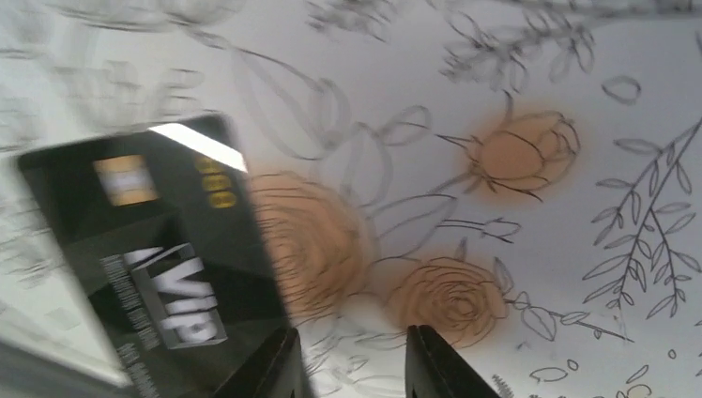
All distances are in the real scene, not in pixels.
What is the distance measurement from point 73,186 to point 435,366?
88 mm

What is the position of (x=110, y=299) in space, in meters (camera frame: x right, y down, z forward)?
(-0.063, 0.026, 0.104)

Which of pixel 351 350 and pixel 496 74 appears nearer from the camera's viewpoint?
pixel 496 74

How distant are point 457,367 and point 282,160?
5.3 centimetres

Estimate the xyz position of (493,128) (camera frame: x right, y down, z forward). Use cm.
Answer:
(2.8, -1.4, 7.9)

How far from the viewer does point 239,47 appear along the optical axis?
0.077 m

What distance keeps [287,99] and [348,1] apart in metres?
0.021

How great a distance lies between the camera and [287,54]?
77 millimetres

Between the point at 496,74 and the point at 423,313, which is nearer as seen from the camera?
the point at 496,74

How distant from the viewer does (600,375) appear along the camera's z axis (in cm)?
10.1

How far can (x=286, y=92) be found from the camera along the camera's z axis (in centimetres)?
8.0

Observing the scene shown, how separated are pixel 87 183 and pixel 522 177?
3.78 inches

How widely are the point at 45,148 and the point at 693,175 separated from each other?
137mm

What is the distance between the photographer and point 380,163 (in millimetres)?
84

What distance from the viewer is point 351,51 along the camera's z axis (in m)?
0.076

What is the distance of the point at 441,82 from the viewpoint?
0.077 m

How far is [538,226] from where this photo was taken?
0.283ft

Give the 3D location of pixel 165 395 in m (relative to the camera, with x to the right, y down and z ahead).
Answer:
(-0.054, 0.058, 0.116)

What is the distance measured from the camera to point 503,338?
0.323 ft
